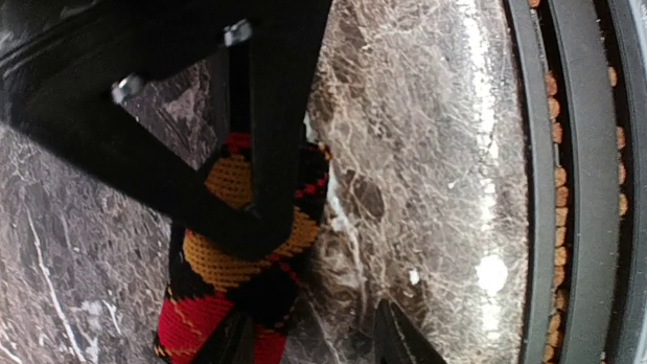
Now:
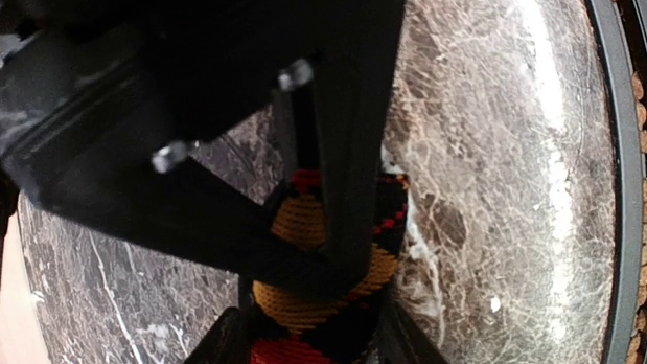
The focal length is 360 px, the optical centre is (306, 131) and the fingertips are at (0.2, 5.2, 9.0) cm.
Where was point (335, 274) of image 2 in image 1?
[260, 230]
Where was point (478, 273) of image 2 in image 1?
[396, 246]
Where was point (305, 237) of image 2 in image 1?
[233, 195]
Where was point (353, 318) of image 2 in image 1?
[275, 279]
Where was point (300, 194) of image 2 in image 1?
[231, 154]
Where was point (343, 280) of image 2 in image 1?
[267, 239]
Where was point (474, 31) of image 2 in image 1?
[398, 26]
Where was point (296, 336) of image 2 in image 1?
[220, 294]
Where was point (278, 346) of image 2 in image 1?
[203, 304]
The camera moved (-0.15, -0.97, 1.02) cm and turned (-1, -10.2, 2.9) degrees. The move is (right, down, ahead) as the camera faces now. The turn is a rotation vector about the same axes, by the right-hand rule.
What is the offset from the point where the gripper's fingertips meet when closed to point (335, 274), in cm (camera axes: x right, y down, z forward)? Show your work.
Same point in image 1: (260, 230)
Lens distortion: too large to triangulate
Depth ≈ 8.1 cm
Right of the camera ≈ 0.7 cm
Down from the camera ≈ 3.4 cm
From the fingertips = (right, down, depth) - fingertips = (0.7, 3.4, 8.1) - (0.2, 5.2, 9.0) = (0.5, -1.8, -0.9) cm
Between the fingers? no
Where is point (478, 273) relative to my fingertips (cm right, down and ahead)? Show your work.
Same point in image 1: (396, 246)
Lens distortion: too large to triangulate
Depth ≈ 9.8 cm
Right of the camera ≈ 5.4 cm
Down from the camera ≈ 4.5 cm
From the fingertips = (right, down, depth) - fingertips = (5.4, 4.5, 9.8) - (0.2, 5.2, 9.0) = (5.2, -0.7, 0.8) cm
Between the fingers? no
